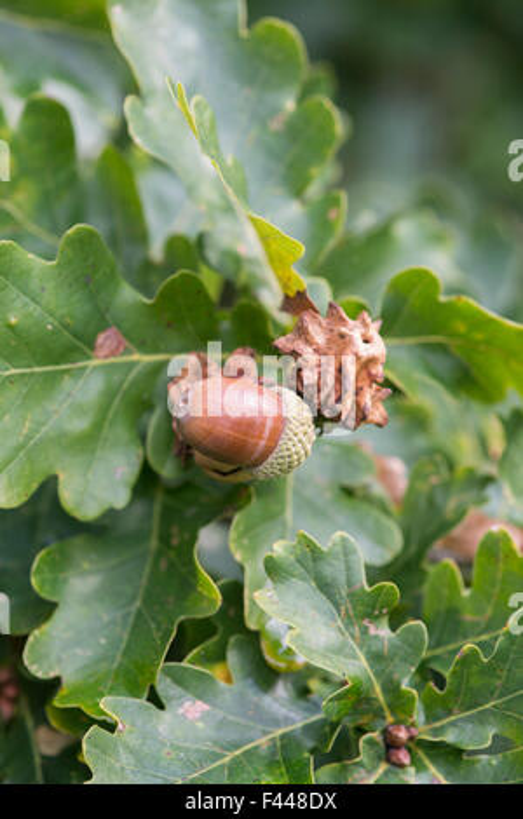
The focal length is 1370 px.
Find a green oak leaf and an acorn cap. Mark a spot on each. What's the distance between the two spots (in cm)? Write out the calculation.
Green oak leaf: pixel (210, 729), depth ≈ 24.6 cm
Acorn cap: pixel (290, 439), depth ≈ 24.2 cm
Offset across the image ≈ 5.4 cm
Depth offset = 24.6 − 24.2 = 0.4 cm
Distance = √(offset across the image² + depth offset²) = √(5.4² + 0.4²) = 5.4 cm
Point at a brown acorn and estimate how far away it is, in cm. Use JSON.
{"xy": [243, 427], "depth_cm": 23.5}
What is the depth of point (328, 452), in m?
0.276
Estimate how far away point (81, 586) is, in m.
0.263
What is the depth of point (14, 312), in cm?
24.6
